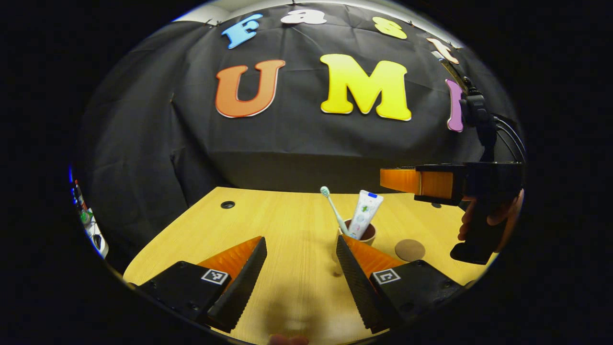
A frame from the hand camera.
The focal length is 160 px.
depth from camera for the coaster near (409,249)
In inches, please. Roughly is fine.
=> 11
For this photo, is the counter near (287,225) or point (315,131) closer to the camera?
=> counter near (287,225)
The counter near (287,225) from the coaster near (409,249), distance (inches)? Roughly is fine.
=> 13
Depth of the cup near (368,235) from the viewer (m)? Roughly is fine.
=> 0.26
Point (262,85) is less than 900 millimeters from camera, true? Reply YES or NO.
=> YES
